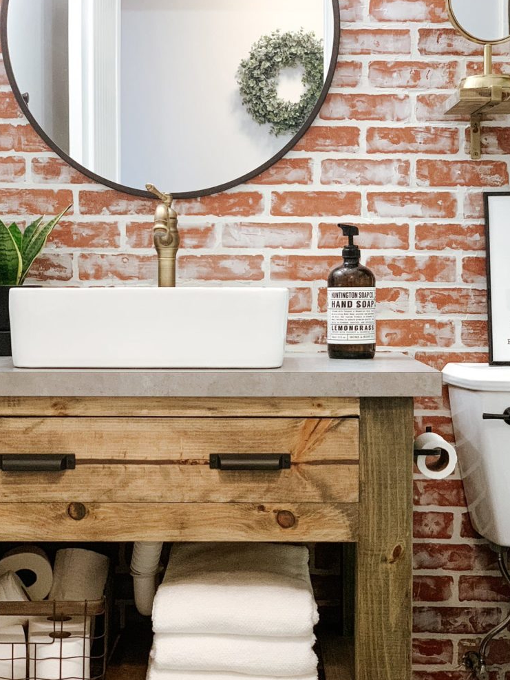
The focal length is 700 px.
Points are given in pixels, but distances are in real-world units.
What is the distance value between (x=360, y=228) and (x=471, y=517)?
71 cm

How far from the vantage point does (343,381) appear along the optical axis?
1124mm

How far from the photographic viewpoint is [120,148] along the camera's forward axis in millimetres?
1610

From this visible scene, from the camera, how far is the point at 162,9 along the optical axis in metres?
1.59

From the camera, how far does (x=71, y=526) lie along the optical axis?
115 centimetres

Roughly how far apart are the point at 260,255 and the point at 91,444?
0.66 metres

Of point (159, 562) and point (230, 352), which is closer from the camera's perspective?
point (230, 352)

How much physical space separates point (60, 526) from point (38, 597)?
38 cm

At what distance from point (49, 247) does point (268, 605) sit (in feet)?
3.07

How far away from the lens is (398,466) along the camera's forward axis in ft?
3.74

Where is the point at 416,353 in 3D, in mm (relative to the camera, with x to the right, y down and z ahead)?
(373, 31, 1624)

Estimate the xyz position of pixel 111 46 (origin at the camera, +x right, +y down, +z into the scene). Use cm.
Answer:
(-33, -67, 160)

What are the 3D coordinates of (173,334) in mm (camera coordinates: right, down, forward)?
(-138, -9, 1194)

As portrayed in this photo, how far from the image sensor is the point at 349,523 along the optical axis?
1.15 m

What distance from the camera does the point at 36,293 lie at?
1188 mm

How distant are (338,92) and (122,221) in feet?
1.89

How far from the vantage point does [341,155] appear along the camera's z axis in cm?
161

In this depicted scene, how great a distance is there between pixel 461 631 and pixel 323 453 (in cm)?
79

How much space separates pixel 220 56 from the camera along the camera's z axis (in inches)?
62.9

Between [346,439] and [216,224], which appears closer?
[346,439]

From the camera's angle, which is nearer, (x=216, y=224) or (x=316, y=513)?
(x=316, y=513)
